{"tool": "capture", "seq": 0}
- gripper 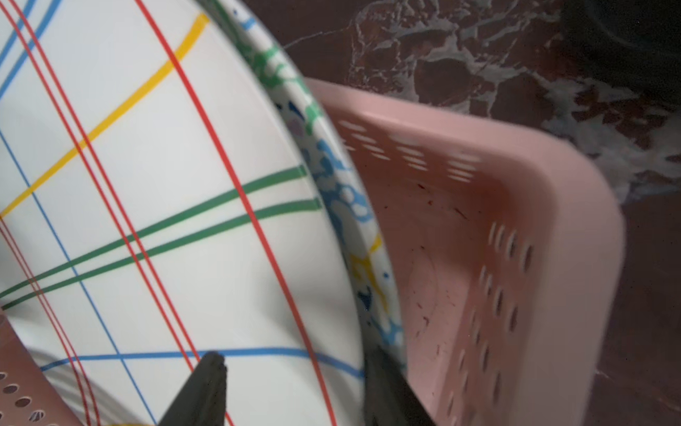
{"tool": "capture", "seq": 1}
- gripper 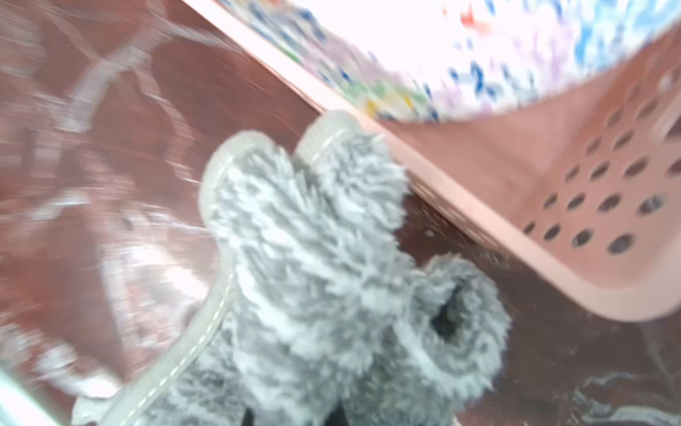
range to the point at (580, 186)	15.8 cm.
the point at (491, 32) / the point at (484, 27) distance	0.4 cm.
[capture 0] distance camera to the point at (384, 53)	16.7 cm.
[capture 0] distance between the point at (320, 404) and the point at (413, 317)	6.2 cm.
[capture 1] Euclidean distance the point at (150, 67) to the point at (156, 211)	8.1 cm.
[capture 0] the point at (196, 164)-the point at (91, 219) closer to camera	The point at (196, 164).
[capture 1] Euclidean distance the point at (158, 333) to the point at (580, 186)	21.3 cm.
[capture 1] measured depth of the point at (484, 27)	16.5 cm.
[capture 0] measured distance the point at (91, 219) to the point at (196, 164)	7.2 cm.
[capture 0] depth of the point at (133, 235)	12.6 cm.
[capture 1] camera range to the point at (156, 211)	19.1 cm.
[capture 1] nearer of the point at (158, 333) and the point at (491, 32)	The point at (491, 32).
